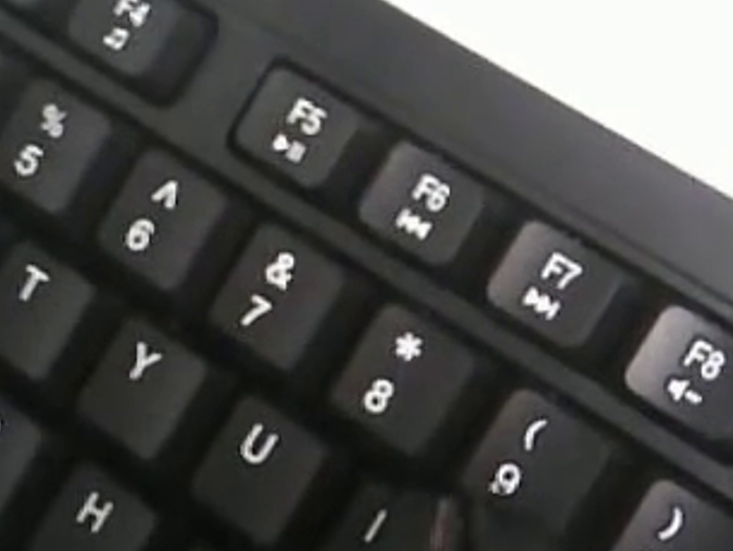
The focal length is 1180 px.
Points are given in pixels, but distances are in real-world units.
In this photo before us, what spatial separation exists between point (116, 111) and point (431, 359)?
2.20 inches

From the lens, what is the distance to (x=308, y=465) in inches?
5.74

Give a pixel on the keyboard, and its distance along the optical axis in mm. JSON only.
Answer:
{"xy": [474, 140], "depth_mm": 148}

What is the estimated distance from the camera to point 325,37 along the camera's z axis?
0.156 m

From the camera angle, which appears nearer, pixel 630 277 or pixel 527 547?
pixel 527 547

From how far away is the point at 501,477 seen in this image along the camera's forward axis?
0.138 metres

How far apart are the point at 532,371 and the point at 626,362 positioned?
1.1 centimetres

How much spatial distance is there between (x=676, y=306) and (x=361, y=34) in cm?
5.4

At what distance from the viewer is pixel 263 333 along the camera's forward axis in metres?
0.150

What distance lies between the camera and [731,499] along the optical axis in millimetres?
132

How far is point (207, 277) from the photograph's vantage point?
6.08 inches

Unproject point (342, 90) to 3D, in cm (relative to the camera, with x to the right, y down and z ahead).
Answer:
(-0.3, -2.4, 15.3)

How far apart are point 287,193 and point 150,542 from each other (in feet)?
0.156

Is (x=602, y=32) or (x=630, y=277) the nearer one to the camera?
(x=630, y=277)

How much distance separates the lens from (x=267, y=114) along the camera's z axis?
0.502ft

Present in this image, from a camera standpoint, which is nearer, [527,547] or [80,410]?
[527,547]

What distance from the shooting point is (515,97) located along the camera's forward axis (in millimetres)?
148

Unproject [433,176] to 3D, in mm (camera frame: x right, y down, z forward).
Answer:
(8, -12, 146)
